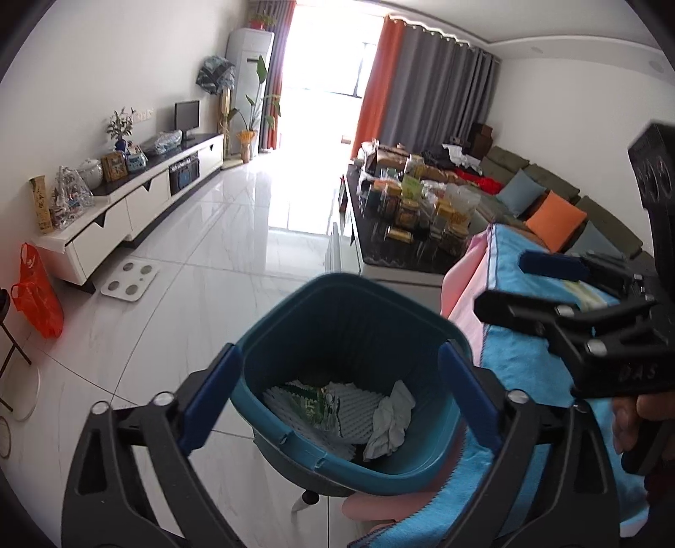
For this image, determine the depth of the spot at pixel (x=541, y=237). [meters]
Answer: Roughly 1.587 m.
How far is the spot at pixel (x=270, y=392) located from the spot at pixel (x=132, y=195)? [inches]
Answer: 60.8 in
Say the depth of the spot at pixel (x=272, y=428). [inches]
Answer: About 5.9 in.
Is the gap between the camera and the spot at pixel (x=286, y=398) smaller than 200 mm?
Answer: no
